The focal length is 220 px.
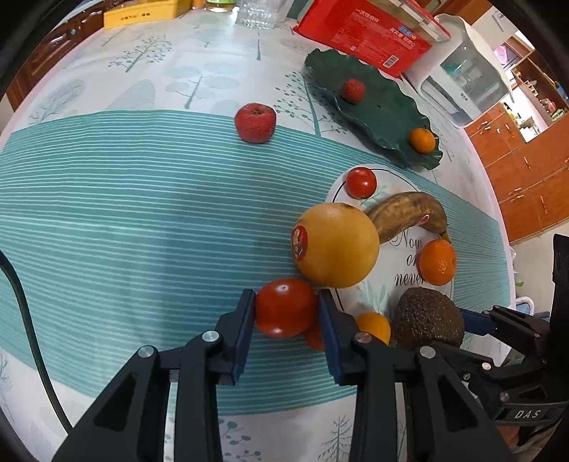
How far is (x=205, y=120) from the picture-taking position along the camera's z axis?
15.7 centimetres

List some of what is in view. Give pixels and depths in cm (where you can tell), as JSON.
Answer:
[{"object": "red tomato", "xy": [285, 310], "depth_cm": 10.5}, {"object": "glass", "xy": [255, 14]}, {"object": "red package", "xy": [362, 32]}]

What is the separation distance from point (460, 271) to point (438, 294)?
16.6 centimetres

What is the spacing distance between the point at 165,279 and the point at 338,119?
0.757ft

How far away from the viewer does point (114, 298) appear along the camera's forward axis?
0.10 m

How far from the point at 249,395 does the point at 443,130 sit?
1.976ft

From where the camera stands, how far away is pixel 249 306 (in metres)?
0.10

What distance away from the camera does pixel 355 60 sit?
264 mm

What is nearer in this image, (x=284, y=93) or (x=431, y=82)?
(x=284, y=93)

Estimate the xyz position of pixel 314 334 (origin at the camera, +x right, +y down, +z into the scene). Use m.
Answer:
(0.018, 0.054, 0.117)

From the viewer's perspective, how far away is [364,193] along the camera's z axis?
0.555 feet

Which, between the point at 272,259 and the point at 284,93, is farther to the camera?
the point at 284,93

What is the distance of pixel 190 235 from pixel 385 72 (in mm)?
557

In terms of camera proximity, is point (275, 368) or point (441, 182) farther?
point (441, 182)

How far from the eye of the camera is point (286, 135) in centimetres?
18.1

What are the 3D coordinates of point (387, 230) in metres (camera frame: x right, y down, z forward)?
(0.079, -0.008, 0.154)

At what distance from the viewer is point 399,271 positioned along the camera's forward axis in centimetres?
18.0

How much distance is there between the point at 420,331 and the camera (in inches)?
4.35
